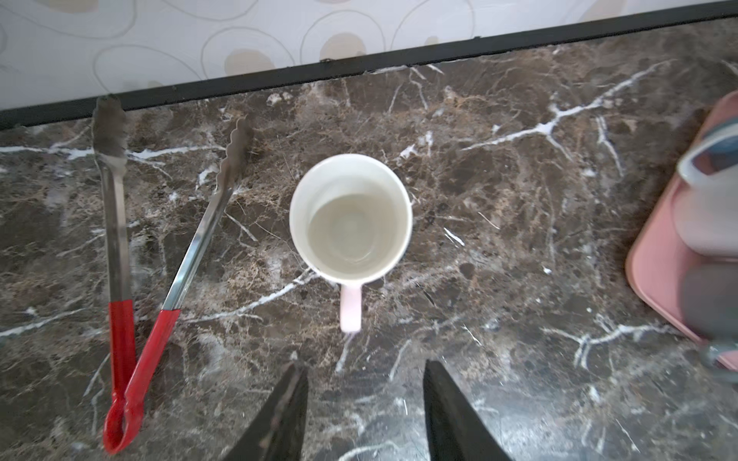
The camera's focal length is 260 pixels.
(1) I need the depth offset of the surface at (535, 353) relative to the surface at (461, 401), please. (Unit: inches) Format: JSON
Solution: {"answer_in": 7.5}
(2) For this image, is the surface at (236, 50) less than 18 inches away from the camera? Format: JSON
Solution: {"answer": true}
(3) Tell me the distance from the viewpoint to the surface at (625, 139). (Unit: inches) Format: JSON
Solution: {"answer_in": 11.7}
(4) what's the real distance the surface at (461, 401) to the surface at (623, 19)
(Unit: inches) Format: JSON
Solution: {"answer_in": 19.9}
